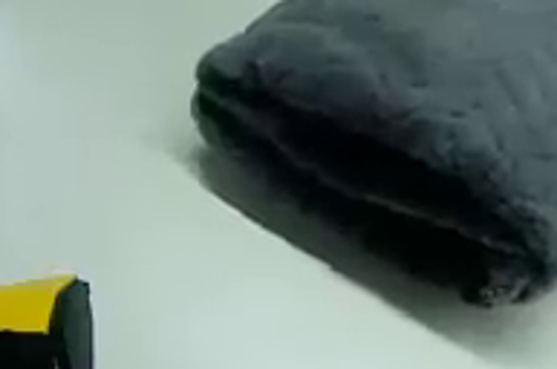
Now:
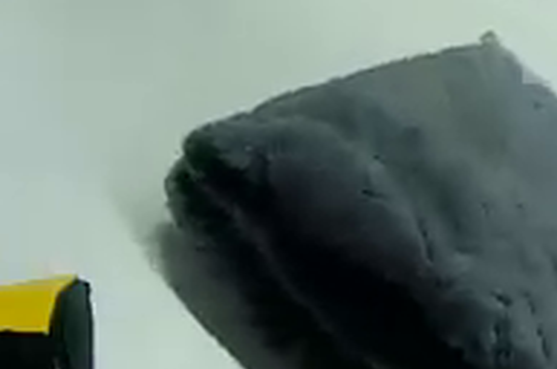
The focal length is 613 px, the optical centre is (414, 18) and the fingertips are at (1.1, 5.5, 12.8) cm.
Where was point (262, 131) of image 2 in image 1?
[249, 43]
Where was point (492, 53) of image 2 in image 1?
out of view
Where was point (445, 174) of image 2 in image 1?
[404, 34]
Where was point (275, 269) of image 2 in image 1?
[284, 149]
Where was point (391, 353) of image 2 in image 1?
[378, 183]
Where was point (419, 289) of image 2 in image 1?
[382, 127]
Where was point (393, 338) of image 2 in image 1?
[377, 169]
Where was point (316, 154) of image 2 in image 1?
[291, 47]
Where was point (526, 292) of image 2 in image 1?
[477, 105]
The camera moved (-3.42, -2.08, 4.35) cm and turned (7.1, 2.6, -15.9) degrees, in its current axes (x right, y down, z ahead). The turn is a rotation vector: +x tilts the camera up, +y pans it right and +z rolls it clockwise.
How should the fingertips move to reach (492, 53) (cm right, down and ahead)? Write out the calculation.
Same point in image 1: out of view, so can't triangulate
Estimated depth ≈ 33.3 cm
Right of the camera = (x − centre x) × depth / focal length = (492 − 414) × 33.3 / 613 = 4.2 cm
Down from the camera = (y − centre y) × depth / focal length = (53 − 18) × 33.3 / 613 = 1.9 cm
From the fingertips = (right, down, depth) − fingertips = (4.2, 1.9, 33.3) − (1.1, 5.5, 12.8) = (3.1, -3.6, 20.5) cm
Would the fingertips close on that exact spot? no
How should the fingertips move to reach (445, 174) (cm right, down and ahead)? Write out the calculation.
Same point in image 1: (404, 34)
Lens distortion: small
With the camera's turn undone = (404, 34) rotated by (-7.1, -2.6, 15.9) degrees = (362, 103)
Parallax in x = 362 − 445 = -83 px
Pixels from centre = 362 − 414 = -52 px
Depth = (focal length × move right − pixels from centre × move ahead) / parallax = (613 × (-3.42) − (-52) × 4.35) / (-83) = (-2096.46 − (-226.2)) / (-83) = -1870.26 / (-83) = 22.5 cm
Right of the camera ≈ 1.2 cm
Down from the camera ≈ 5.9 cm
From the fingertips = (right, down, depth) − fingertips = (1.2, 5.9, 22.5) − (1.1, 5.5, 12.8) = (0.1, 0.4, 9.7) cm
Would the fingertips close on that exact spot? no
